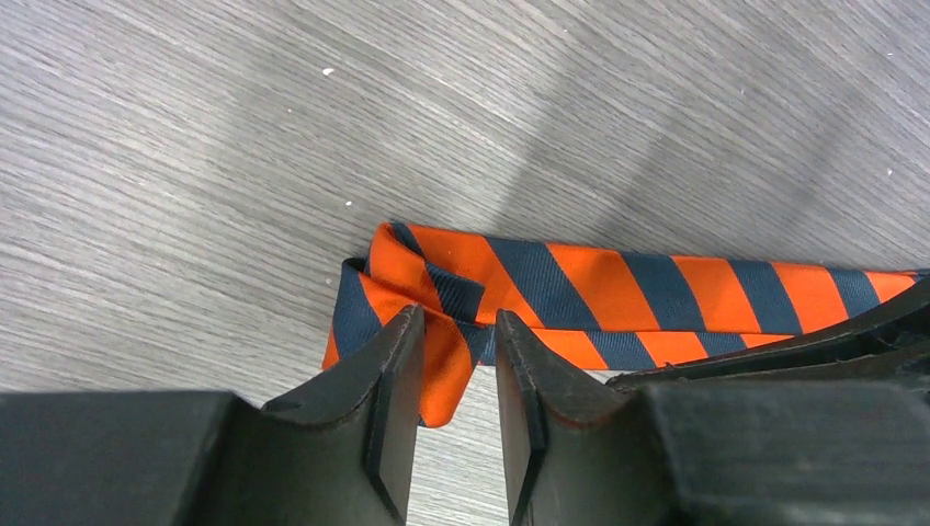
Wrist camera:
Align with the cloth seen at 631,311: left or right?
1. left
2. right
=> 2.
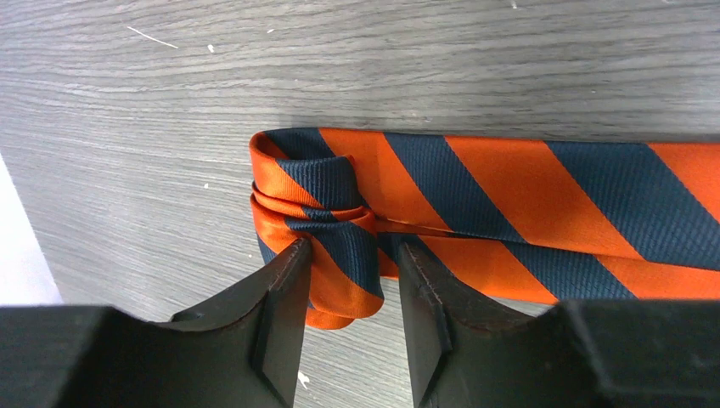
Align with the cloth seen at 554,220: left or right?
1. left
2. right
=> 2.
